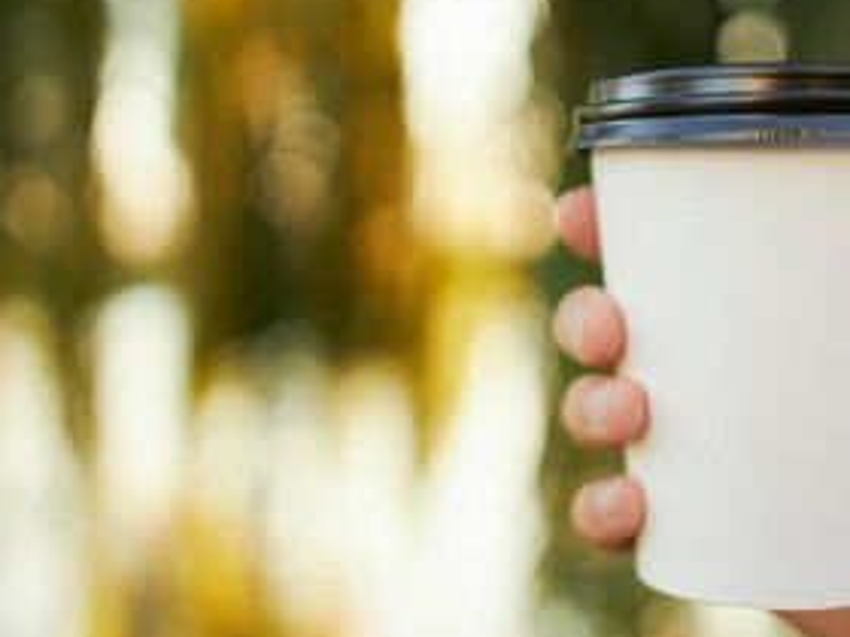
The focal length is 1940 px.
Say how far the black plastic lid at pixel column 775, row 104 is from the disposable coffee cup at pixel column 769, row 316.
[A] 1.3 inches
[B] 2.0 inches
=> [B]
